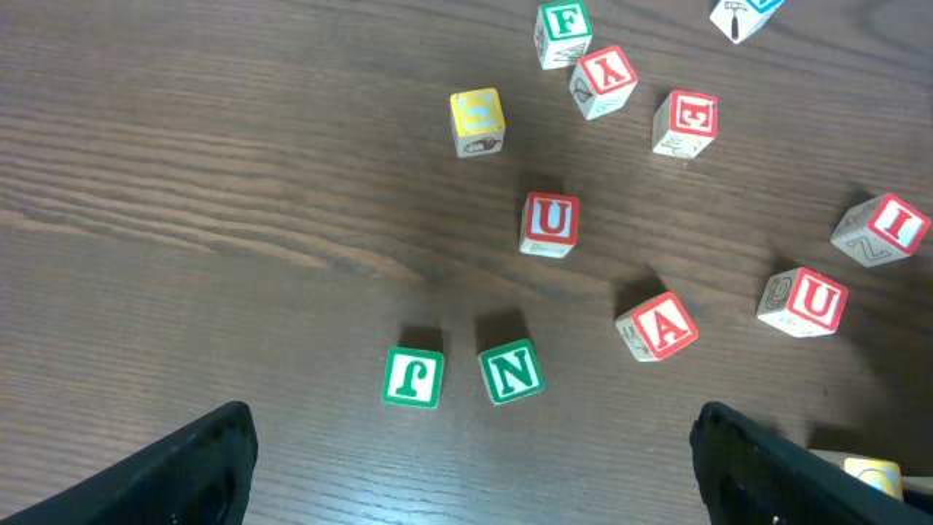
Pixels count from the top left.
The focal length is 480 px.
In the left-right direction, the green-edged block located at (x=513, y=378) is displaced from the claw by 0.024 m to the right.
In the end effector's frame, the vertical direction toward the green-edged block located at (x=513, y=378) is down.
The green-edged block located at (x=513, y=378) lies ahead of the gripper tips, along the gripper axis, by 0.132 m.
